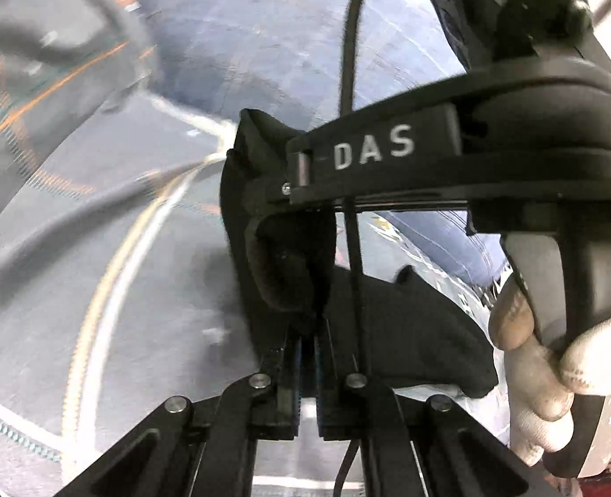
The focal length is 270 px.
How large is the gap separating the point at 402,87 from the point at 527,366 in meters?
0.50

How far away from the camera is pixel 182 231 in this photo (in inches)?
8.66

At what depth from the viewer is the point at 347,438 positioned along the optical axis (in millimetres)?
62

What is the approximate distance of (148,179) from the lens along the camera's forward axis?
210 millimetres

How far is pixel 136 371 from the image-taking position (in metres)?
0.13

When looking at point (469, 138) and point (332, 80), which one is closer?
point (469, 138)

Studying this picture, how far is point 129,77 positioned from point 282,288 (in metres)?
0.35

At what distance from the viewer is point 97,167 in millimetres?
193

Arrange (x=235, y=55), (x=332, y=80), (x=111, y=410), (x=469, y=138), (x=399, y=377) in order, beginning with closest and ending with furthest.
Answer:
1. (x=469, y=138)
2. (x=111, y=410)
3. (x=399, y=377)
4. (x=235, y=55)
5. (x=332, y=80)

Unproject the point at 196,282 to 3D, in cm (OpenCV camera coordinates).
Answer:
(-8.5, 2.6, 19.9)

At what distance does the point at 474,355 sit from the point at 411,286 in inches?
7.66

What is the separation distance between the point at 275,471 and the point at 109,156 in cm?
31.2

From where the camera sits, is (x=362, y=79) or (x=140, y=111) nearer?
(x=140, y=111)

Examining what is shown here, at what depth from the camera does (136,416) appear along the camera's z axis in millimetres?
116

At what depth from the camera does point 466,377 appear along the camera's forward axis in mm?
325

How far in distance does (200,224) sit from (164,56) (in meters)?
0.30

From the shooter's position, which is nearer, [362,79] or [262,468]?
[262,468]

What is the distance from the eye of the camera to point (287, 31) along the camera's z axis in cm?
32.5

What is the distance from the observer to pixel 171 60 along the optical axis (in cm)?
30.3

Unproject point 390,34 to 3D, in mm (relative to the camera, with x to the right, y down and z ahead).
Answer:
(148, -381, 357)

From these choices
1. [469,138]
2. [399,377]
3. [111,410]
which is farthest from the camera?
[399,377]

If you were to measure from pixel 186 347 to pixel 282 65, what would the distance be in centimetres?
40.2

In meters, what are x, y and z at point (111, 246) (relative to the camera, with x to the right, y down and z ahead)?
(-0.146, -0.002, 0.168)
